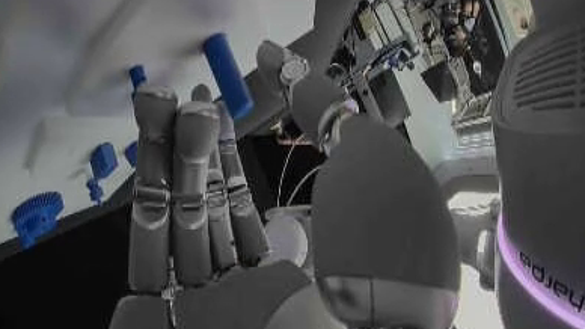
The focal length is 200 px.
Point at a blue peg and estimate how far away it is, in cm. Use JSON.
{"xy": [228, 76], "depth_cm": 11.0}
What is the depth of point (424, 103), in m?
2.92
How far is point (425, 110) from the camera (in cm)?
292.9
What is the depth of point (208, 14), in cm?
10.0
